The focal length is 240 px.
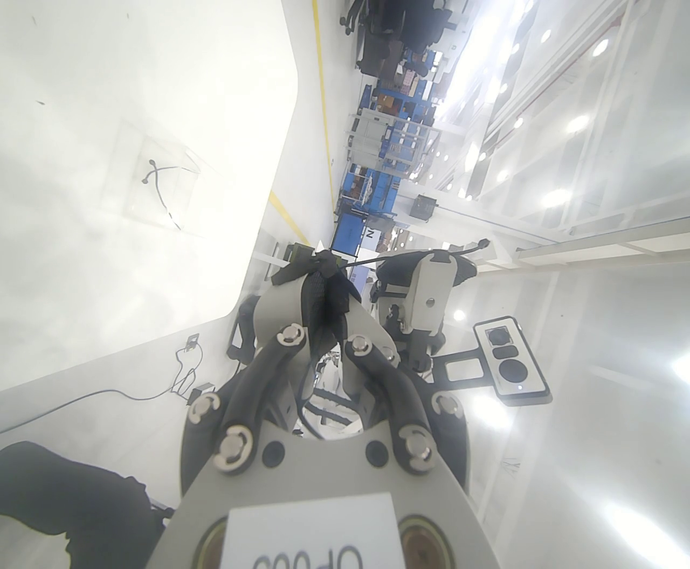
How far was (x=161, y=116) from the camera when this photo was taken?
268 mm

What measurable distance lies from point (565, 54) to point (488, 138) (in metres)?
1.56

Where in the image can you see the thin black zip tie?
[411,255]

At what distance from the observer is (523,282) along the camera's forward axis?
4.64 m

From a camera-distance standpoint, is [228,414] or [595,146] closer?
[228,414]

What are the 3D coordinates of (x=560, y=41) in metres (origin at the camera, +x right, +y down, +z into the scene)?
(3.997, -4.206, 4.192)

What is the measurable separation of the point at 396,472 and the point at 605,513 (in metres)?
4.55

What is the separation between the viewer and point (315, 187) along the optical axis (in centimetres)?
378.0

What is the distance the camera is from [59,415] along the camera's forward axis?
0.96m

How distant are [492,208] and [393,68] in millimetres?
3539

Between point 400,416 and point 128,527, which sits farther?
point 128,527

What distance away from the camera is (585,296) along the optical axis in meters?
3.57

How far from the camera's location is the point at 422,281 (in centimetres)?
13.6

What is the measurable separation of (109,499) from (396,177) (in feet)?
19.46

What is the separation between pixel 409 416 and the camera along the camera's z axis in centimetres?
6.8

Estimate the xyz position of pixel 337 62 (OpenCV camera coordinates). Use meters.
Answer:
(0.070, -2.646, 2.892)

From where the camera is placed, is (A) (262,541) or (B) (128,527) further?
(B) (128,527)

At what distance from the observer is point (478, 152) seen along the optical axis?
18.155 ft
